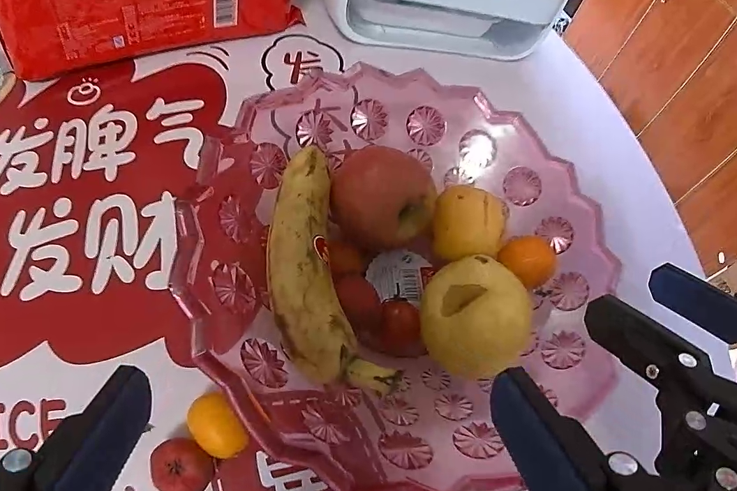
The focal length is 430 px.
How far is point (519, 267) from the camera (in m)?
0.244
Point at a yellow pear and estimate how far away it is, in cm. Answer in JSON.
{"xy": [475, 310], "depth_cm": 21.7}
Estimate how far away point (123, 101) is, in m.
0.330
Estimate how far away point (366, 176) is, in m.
0.250
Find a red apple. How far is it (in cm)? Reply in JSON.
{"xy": [382, 194], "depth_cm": 24.7}
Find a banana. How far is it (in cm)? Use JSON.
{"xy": [319, 342], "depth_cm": 20.1}
